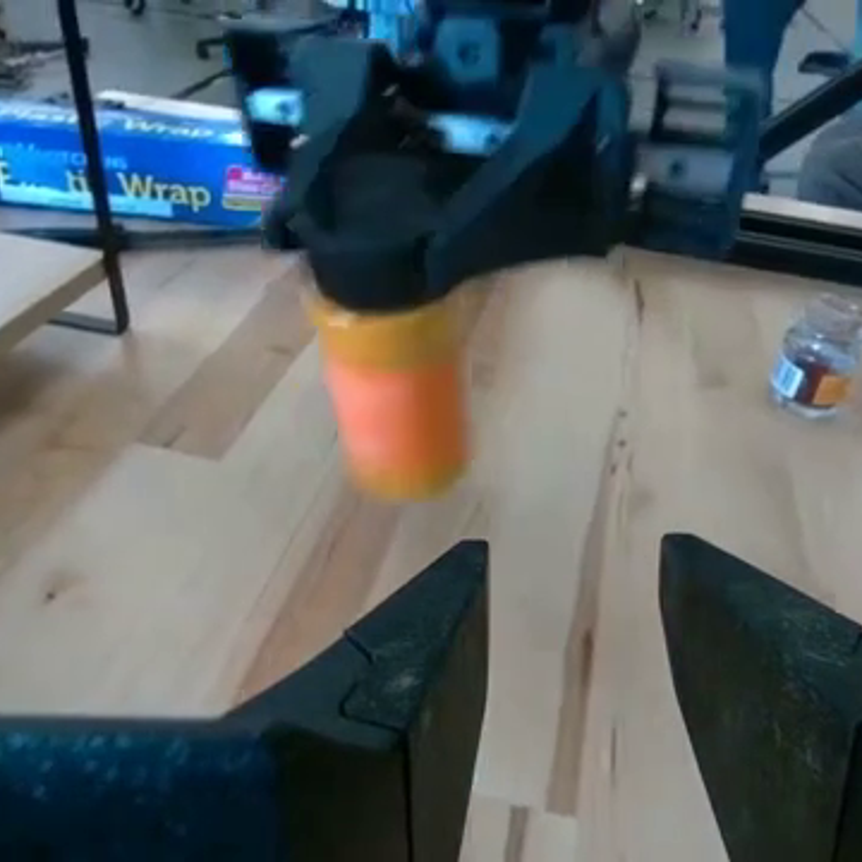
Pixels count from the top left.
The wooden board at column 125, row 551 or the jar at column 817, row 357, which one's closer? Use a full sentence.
Of the jar at column 817, row 357 and the wooden board at column 125, row 551, the one in front from the camera's view is the wooden board.

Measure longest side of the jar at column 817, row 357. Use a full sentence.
The estimate for the length of the jar at column 817, row 357 is 6.5 centimetres.

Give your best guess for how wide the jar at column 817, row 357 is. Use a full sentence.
The width of the jar at column 817, row 357 is 3.9 centimetres.

